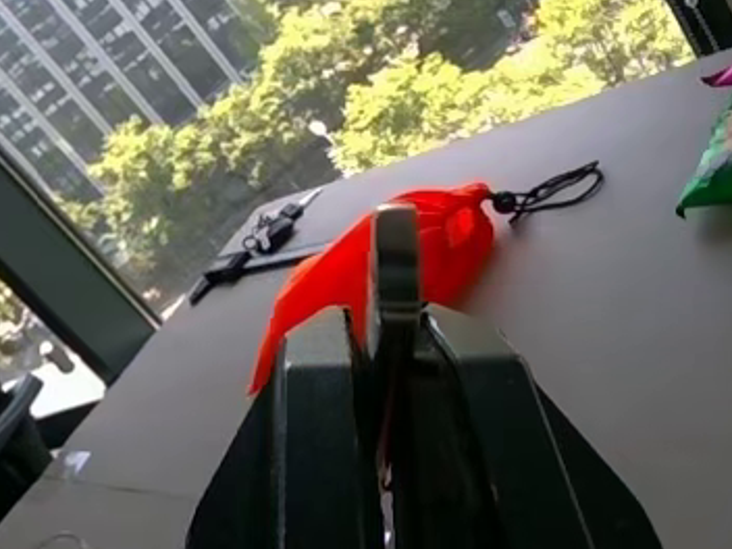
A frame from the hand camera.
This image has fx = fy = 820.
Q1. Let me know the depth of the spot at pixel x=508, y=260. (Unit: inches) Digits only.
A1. 21.1

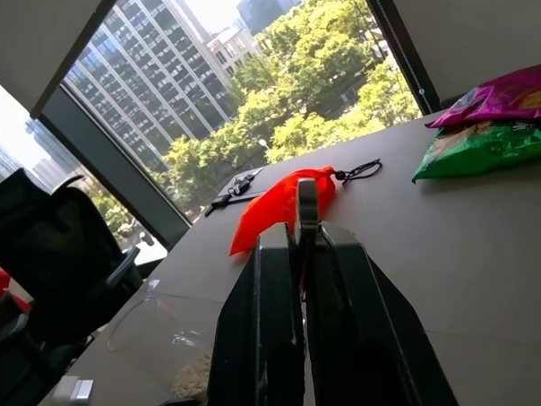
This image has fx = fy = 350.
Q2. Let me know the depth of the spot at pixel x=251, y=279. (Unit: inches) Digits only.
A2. 2.9

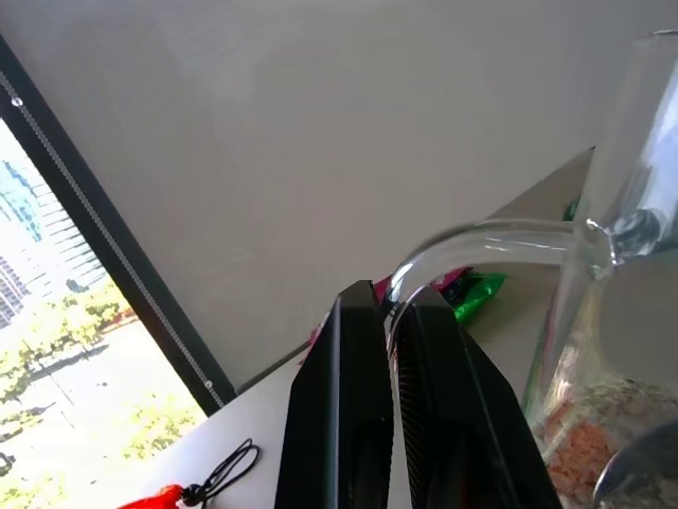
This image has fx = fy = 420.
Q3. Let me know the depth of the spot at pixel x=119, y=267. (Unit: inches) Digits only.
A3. 24.4

